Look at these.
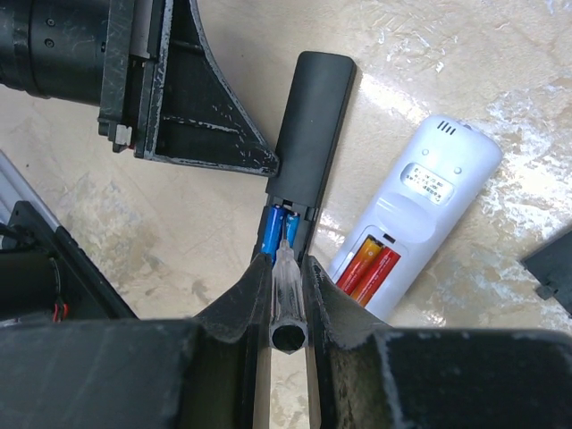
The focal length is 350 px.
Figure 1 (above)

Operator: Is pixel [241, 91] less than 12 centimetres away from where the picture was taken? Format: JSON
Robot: {"estimate": false}
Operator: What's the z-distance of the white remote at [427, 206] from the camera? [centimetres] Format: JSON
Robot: {"estimate_cm": 18.1}
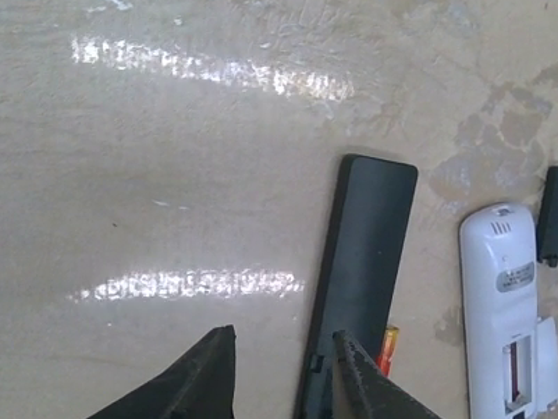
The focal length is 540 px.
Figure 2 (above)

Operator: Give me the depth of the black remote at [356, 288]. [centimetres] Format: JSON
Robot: {"estimate_cm": 24.9}
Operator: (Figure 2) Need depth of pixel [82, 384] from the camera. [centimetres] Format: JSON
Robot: {"estimate_cm": 21.8}
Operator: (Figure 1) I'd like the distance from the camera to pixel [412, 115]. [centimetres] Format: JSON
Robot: {"estimate_cm": 20.4}
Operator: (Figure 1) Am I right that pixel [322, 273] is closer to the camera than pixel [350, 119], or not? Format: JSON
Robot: {"estimate": true}
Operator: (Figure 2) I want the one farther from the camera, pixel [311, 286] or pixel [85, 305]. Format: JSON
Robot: {"estimate": "pixel [311, 286]"}
